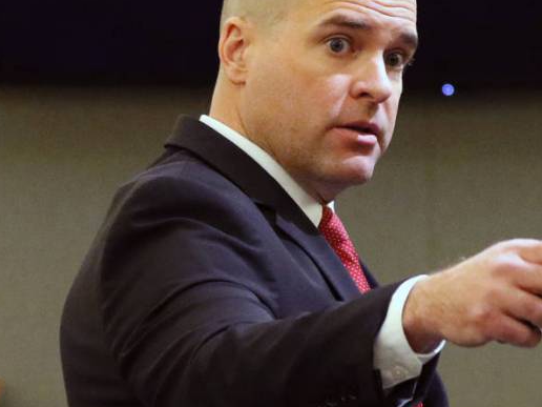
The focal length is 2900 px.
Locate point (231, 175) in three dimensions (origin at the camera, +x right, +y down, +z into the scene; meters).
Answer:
(-0.04, -0.03, 3.08)

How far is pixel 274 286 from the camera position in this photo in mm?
2742

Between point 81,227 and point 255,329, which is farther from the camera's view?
point 81,227

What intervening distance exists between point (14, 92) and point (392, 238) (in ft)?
3.22

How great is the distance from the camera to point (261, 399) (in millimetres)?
2311

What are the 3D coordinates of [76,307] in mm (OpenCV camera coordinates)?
(-199, 106, 2973)

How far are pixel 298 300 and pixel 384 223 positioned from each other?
423 centimetres

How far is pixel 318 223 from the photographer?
332 centimetres

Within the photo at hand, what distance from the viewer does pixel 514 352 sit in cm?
712

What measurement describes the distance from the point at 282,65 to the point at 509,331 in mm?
1256

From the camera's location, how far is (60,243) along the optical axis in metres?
6.86

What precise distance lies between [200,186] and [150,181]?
0.18ft

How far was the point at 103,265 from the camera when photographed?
8.66 ft

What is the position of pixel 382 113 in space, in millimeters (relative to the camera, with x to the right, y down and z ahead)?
(125, -101, 3237)

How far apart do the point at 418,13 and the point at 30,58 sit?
0.90 m

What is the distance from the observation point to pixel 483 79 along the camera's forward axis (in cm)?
683

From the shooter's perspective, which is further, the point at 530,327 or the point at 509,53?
the point at 509,53

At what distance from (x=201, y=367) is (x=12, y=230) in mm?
4521

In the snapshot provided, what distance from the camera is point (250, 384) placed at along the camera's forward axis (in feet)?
7.57

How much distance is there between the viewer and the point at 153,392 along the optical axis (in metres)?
2.48

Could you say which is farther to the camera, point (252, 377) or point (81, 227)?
point (81, 227)

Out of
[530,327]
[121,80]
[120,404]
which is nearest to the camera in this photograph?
[530,327]

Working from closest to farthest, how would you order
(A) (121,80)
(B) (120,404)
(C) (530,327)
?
(C) (530,327) < (B) (120,404) < (A) (121,80)
